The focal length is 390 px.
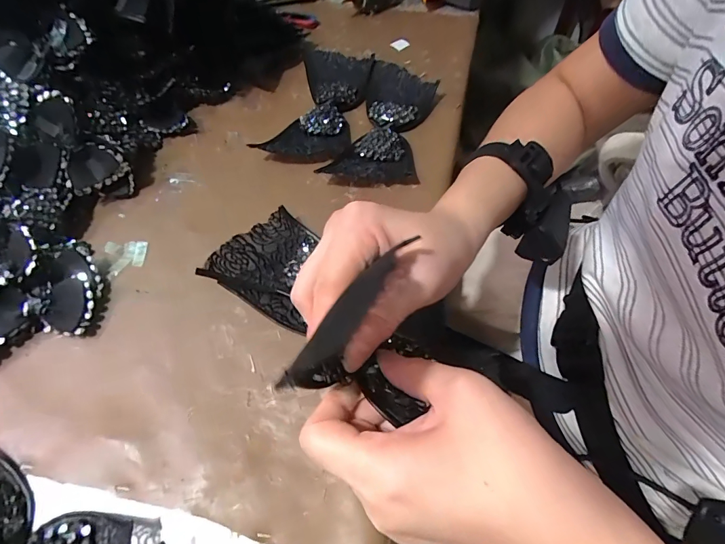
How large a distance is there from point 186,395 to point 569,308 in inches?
13.36

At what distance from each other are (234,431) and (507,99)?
1.217 m

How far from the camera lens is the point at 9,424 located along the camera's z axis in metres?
0.303

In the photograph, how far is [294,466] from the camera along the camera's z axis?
0.283 metres

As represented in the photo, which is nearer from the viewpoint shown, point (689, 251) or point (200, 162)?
point (689, 251)

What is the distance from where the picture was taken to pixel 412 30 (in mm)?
571

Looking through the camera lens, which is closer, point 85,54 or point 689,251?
point 689,251

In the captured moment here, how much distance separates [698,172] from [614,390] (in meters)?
0.173

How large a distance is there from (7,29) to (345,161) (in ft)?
1.162

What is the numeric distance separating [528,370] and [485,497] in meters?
0.252

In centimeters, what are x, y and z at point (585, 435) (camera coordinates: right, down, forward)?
(19.2, 14.1, 33.4)

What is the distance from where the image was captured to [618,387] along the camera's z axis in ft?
1.003

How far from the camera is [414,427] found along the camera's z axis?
174mm

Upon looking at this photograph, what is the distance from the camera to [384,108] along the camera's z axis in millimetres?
465

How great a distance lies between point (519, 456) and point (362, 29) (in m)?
0.618

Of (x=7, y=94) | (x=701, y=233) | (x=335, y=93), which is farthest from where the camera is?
(x=335, y=93)

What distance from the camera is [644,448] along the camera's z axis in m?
0.294

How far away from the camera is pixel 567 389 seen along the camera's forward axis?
33.9 centimetres

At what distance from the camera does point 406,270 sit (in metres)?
0.200

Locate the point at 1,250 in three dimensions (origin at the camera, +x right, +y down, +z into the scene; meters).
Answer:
(-0.339, -0.020, 0.363)

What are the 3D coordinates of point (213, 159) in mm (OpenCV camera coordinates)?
(-175, -131, 452)

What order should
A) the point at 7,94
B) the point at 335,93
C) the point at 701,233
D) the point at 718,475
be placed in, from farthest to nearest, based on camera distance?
the point at 335,93, the point at 7,94, the point at 718,475, the point at 701,233
